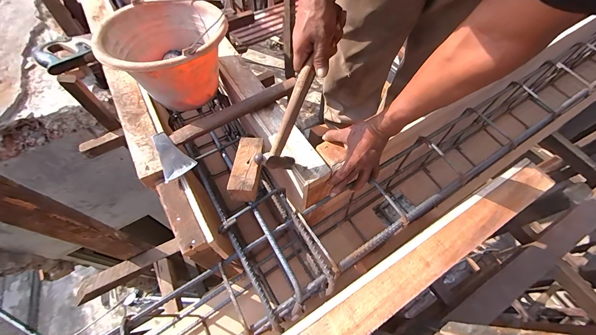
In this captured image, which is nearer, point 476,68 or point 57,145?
point 476,68

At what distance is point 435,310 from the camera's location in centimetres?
78.1

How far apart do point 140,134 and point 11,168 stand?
3.804 ft

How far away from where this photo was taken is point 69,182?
1382 millimetres

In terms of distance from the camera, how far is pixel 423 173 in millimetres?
959

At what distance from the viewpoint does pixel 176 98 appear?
58.4 centimetres

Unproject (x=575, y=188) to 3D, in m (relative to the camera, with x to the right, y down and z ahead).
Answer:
(0.742, 0.056, 0.691)

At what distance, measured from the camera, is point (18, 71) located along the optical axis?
3.984 ft

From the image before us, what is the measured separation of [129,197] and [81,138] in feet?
2.072

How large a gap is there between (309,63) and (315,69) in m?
0.015

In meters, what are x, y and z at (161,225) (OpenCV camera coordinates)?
(-1.108, 0.475, 2.097)

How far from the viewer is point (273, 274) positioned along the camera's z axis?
77.8 cm

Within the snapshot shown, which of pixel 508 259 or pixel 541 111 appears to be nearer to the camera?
pixel 508 259

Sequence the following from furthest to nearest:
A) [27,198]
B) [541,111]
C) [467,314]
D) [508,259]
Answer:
[541,111] > [508,259] > [467,314] > [27,198]

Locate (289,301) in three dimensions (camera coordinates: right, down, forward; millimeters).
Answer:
(-15, 239, 459)

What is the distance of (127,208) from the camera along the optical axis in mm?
1836

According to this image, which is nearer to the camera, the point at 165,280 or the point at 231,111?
the point at 231,111

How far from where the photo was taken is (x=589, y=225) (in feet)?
2.766

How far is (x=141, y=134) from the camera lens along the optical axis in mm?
532

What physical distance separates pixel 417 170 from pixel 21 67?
183.4 centimetres

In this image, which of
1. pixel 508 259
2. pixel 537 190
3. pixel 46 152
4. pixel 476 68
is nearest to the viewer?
pixel 476 68

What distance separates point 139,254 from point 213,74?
0.632 m

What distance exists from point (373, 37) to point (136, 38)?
1.694 ft
